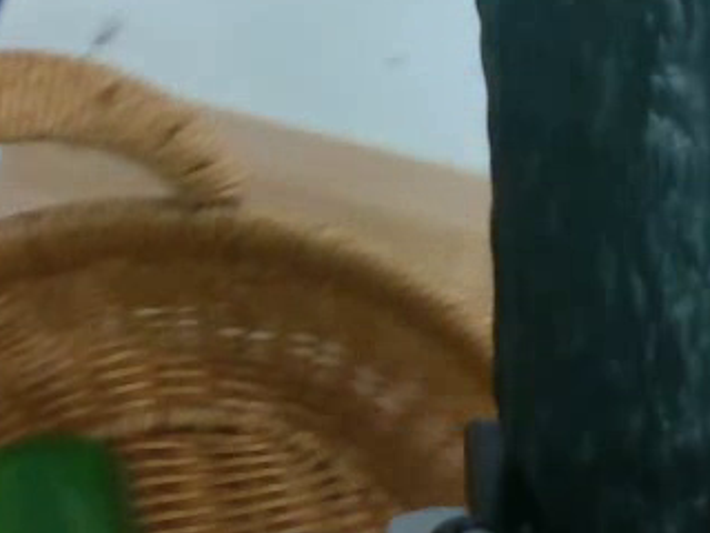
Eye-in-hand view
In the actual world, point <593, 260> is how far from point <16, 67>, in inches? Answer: 9.8
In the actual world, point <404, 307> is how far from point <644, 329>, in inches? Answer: 9.0
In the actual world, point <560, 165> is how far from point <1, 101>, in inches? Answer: 9.6
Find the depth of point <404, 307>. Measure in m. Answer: 0.367
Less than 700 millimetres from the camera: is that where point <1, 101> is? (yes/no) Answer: Yes.
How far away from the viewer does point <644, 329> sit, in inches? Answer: 5.5
